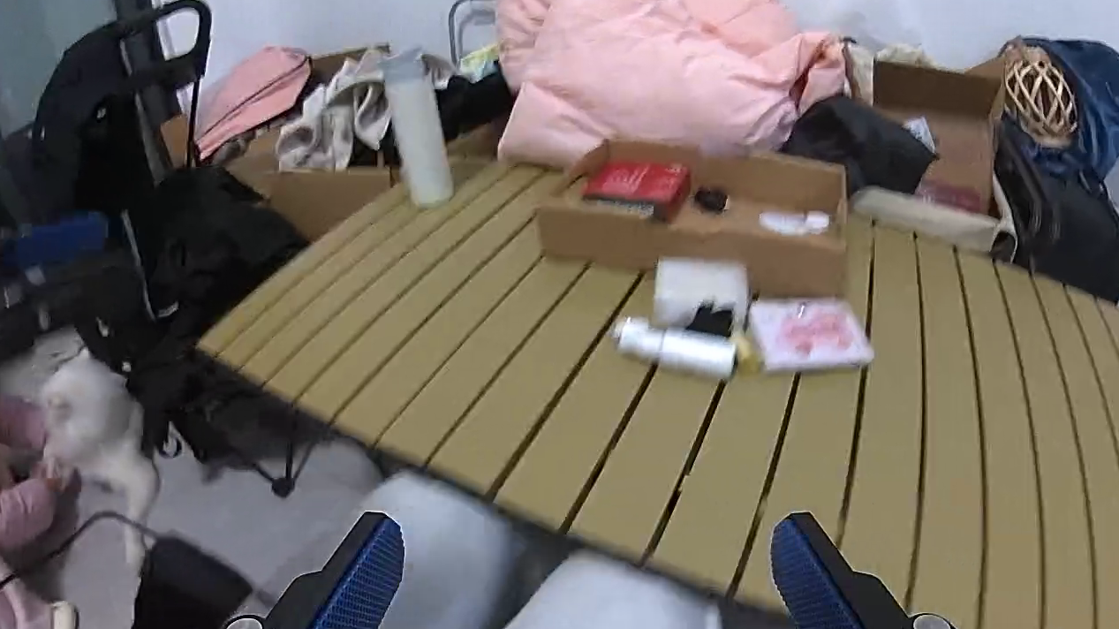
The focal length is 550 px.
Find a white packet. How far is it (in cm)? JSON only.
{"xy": [701, 284], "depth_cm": 46.8}
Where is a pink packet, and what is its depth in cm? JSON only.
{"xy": [810, 335], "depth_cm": 44.4}
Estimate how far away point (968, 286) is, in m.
0.507
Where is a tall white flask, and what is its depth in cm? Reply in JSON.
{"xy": [419, 130], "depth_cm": 63.9}
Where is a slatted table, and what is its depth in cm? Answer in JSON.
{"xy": [995, 435], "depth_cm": 36.2}
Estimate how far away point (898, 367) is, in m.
0.429
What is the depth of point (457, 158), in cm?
84.2
